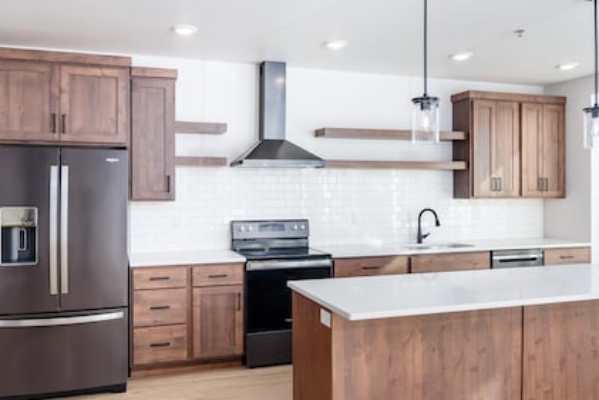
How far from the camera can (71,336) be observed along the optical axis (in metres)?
3.82

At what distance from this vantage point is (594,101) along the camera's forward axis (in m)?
3.25

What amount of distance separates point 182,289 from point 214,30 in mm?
2010

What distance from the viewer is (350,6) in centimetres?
356

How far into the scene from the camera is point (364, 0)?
3449 mm

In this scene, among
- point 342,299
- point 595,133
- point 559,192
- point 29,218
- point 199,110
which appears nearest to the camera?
point 342,299

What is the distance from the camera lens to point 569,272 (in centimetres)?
350

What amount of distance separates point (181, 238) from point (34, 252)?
138 centimetres

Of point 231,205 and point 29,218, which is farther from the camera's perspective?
point 231,205

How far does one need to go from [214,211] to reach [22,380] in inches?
81.8

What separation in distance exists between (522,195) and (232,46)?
3.40 meters

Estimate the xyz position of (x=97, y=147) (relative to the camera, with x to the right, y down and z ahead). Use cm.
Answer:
(-158, -41, 424)

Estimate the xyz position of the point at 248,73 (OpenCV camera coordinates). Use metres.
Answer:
(-0.48, -1.18, 5.13)

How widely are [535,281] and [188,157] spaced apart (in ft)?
9.67

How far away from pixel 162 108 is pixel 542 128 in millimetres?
3968

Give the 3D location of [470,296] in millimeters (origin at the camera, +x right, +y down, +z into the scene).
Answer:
(847, 482, 2715)

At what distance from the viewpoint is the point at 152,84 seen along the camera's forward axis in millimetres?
4519

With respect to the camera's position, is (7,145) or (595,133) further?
(7,145)

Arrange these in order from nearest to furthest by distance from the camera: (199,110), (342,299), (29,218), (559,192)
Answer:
1. (342,299)
2. (29,218)
3. (199,110)
4. (559,192)

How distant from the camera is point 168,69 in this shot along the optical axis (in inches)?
184

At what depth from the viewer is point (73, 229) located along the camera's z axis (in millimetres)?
3849

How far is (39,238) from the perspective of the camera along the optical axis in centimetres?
377

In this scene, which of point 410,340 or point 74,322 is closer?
point 410,340
